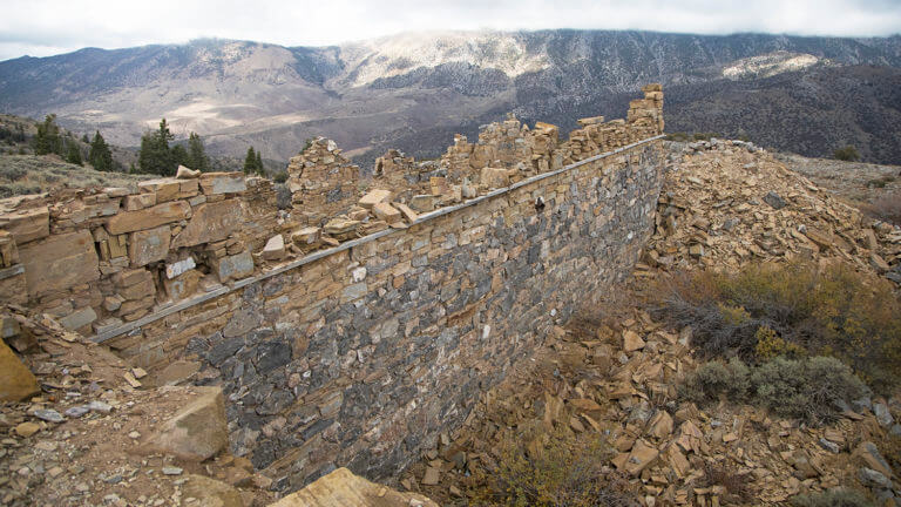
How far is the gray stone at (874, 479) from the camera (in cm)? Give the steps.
Opposite edges: (859, 474), (892, 484)
Actual size ≈ 33.1 cm
Apparent size = sqrt((892 - 859)^2 + (484 - 474)^2) = 34 px
Focal length ≈ 470 px
Distance from the camera = focal length * actual size / apparent size = 470 * 33.1 / 34 = 457.6 cm
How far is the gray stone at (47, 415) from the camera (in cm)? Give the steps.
Opposite edges: (33, 412), (65, 418)
Actual size ≈ 15.8 cm
Apparent size = sqrt((65 - 33)^2 + (418 - 412)^2) = 33 px
Distance from the camera = focal length * actual size / apparent size = 470 * 15.8 / 33 = 225.0 cm
